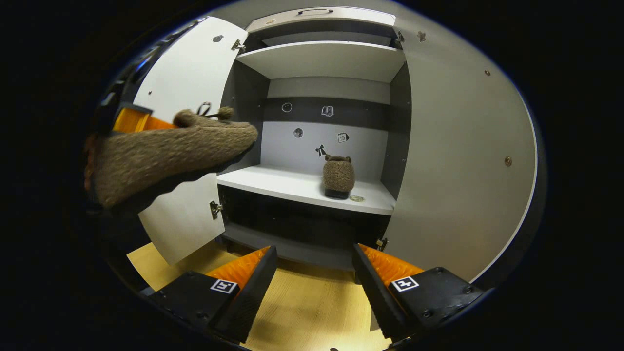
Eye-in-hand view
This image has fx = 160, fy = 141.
Q: I need to know which of the surface at (223, 222) and the surface at (202, 240) is farther from the camera.
A: the surface at (223, 222)
Q: What's the distance between the surface at (346, 291) and the surface at (278, 272)?
A: 0.235 metres
Q: Please tell me whether the surface at (278, 272) or the surface at (397, 182) is farther from the camera.
A: the surface at (278, 272)
Q: What is the distance between the camera and the surface at (301, 118)?
A: 0.558 metres
Q: quick check: the surface at (290, 266) or the surface at (346, 291) closer to cam?
A: the surface at (346, 291)
Q: The surface at (223, 222) from the surface at (301, 118), distance?
A: 0.507 metres
